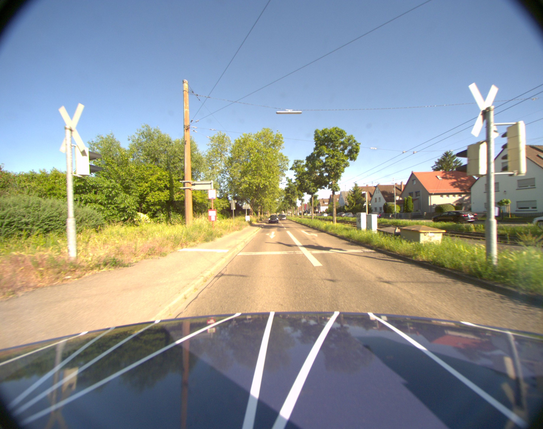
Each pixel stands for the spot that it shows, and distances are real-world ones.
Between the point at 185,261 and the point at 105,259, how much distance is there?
2092mm

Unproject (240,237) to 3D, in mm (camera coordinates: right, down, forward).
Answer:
(-2175, 1446, 12979)

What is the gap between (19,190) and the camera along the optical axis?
435 inches

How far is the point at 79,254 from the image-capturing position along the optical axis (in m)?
5.10

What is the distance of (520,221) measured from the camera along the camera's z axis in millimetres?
19197

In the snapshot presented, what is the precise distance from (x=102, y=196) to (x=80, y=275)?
13230 mm

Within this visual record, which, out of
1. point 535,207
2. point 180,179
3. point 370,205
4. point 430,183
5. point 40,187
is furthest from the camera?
point 370,205

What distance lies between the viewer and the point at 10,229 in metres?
6.90

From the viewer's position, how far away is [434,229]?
618 inches

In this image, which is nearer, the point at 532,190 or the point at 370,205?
the point at 532,190

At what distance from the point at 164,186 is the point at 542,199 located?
41346 mm

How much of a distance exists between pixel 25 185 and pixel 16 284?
1303 cm

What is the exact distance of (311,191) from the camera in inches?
1012

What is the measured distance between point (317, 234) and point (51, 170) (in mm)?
20716

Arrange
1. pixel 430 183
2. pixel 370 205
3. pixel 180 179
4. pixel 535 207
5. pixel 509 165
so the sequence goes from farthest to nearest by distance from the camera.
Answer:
pixel 370 205, pixel 430 183, pixel 535 207, pixel 180 179, pixel 509 165

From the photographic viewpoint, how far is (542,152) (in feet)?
81.7

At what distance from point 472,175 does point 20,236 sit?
47.7 feet

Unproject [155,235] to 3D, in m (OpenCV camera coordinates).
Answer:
(-5.41, 0.89, 8.81)

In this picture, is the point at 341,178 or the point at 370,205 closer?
the point at 341,178

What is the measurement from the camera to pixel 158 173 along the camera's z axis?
17899 millimetres

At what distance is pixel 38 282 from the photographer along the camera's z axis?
3992 mm

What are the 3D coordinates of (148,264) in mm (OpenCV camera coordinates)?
(-4001, 1528, 6126)

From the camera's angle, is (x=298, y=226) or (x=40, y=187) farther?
(x=298, y=226)
